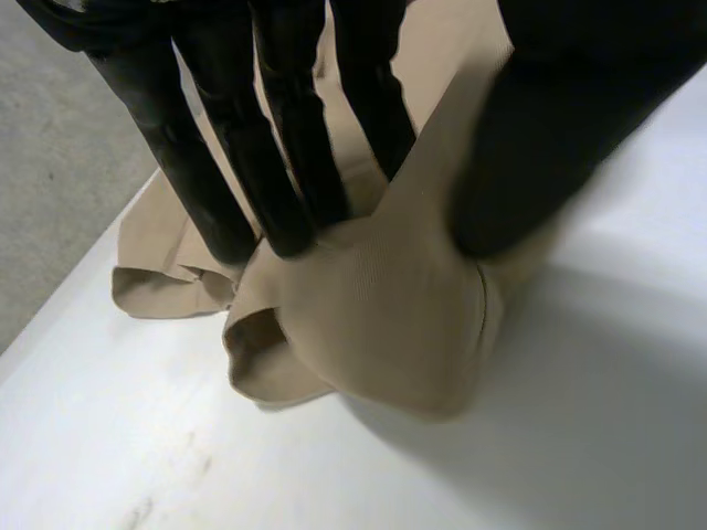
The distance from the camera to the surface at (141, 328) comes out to 32.0 centimetres.
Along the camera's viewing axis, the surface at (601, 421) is 11.5 centimetres out.
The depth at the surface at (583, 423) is 11.7 centimetres.
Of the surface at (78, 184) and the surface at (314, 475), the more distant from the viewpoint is the surface at (78, 184).
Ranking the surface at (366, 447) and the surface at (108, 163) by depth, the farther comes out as the surface at (108, 163).
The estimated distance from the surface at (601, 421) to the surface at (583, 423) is 0.4 centimetres.
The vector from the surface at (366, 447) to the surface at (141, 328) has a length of 23.6 centimetres.
